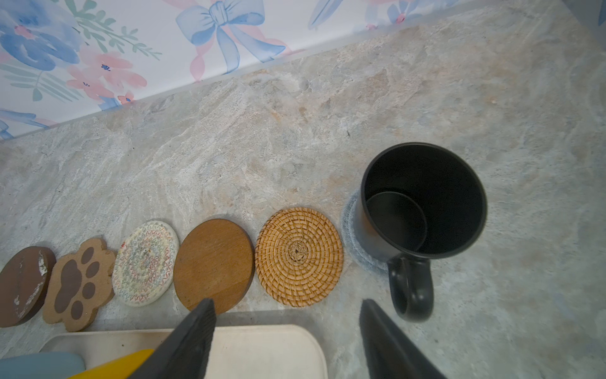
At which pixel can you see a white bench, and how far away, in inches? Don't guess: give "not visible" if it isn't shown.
not visible
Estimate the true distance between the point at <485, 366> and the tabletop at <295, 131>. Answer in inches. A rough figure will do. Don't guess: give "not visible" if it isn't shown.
12 in
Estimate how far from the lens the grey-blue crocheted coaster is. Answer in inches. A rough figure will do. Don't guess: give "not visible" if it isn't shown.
10 in
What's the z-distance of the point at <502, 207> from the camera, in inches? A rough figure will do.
9 in
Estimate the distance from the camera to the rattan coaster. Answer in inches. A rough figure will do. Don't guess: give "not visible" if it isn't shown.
10 in
